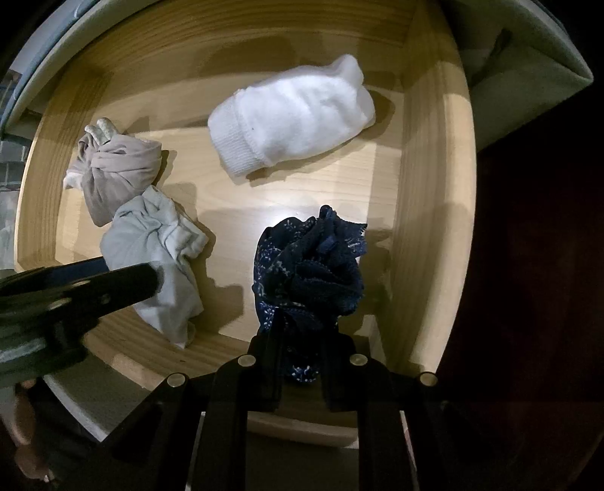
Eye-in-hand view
depth of the spot at (259, 109)
No need to be exact.
Depth: 11 cm.
Could you estimate how far the spot at (251, 327) is from the camera? No need to be exact.
The depth is 16 cm.
distance from the spot at (251, 327) to the spot at (296, 352)? No need to be exact.
My estimate is 8 cm.
Estimate the distance between the camera and the spot at (243, 246). No need to be exact.
Looks like 16 cm.
